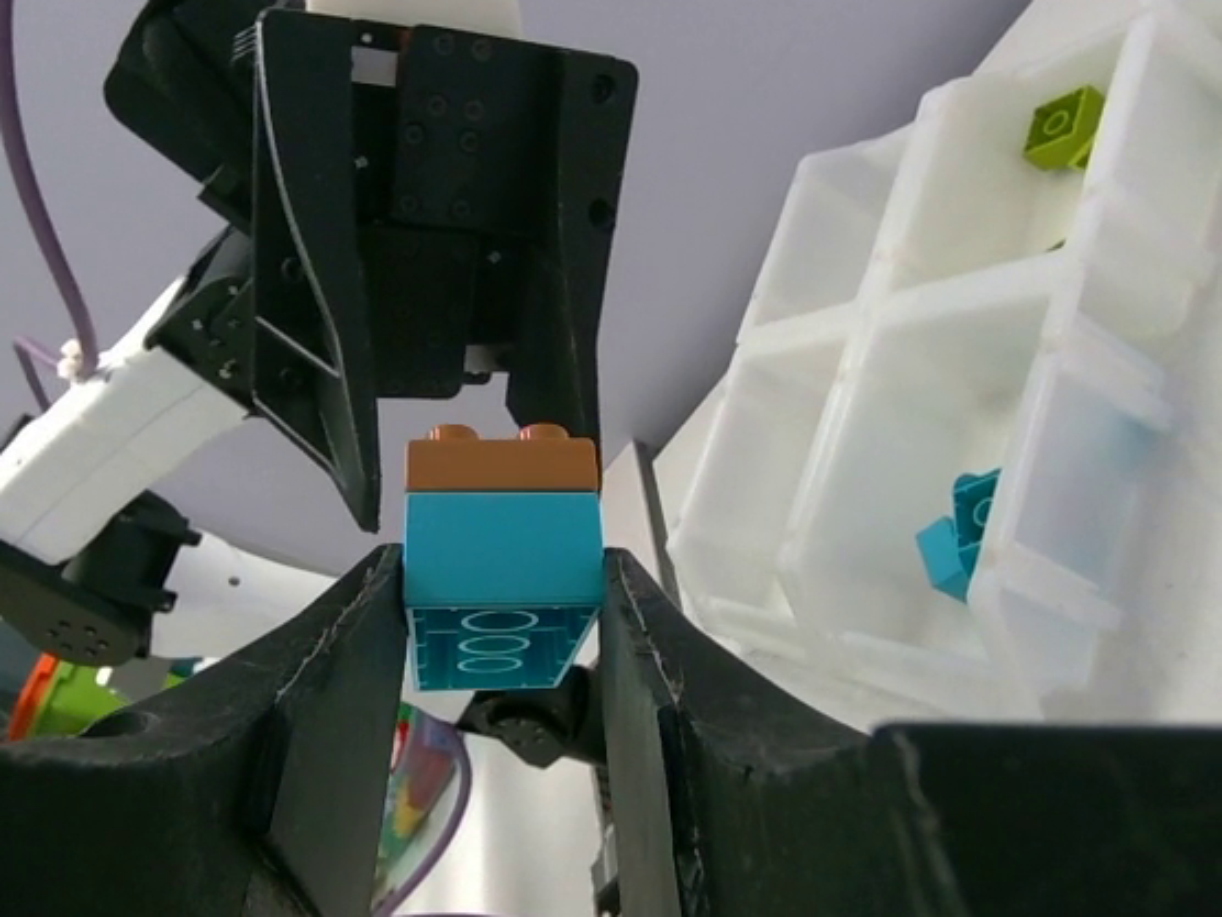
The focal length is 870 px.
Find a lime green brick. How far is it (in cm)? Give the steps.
Location: (1062, 124)
Edges: (1052, 169), (1074, 90)
Size in the image = √((1074 − 1052)² + (169 − 90)²) = 82 px
True size ≈ 4.3 cm
Depth = focal length × true size ÷ size in the image = 870 × 4.3 ÷ 82 = 45.6 cm
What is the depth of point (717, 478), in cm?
54.1
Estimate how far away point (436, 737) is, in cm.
89.3
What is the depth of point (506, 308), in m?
0.241
